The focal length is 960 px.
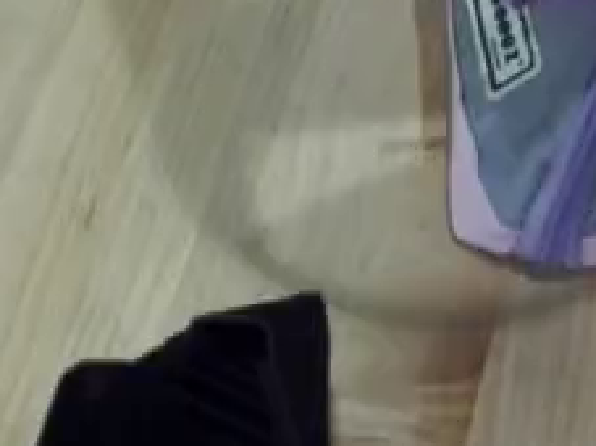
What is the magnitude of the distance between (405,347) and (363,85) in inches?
3.89

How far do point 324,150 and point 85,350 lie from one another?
0.107 m

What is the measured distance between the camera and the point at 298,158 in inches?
13.31

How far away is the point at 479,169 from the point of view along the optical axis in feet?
0.958

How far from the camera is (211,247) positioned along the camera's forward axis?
329mm

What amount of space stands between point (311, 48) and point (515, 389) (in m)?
0.145

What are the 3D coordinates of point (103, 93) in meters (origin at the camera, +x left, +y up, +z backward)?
(0.072, 0.048, -0.358)

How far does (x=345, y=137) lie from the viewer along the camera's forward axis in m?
0.339

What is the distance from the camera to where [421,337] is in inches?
12.14

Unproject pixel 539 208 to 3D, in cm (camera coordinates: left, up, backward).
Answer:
(-7.0, 0.4, -27.4)

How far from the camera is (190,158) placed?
34.3cm

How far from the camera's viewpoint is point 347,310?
0.314 meters

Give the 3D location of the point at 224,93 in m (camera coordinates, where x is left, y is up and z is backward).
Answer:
(0.027, 0.047, -0.352)

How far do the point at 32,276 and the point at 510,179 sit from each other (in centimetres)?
16.6

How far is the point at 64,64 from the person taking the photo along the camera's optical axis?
364 mm

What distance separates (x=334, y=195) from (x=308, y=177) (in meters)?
0.012

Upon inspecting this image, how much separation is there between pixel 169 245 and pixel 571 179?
13.9 centimetres

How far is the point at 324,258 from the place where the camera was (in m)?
0.323
